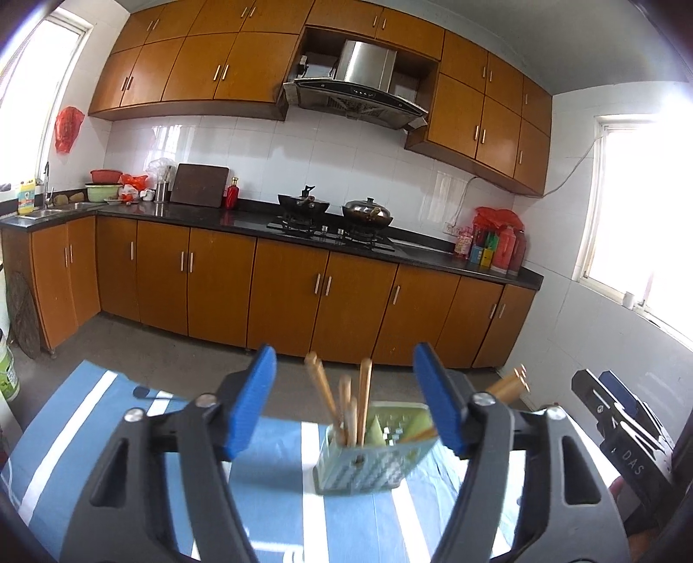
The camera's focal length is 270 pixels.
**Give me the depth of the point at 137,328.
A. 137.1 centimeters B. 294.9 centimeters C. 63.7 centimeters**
A

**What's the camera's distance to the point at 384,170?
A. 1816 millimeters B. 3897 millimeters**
A

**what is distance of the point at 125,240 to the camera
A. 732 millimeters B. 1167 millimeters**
B

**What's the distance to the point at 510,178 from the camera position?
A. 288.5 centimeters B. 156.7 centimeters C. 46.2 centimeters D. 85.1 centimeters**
B

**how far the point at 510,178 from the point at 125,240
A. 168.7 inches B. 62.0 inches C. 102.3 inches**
C

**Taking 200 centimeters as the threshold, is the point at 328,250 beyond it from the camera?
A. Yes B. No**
B

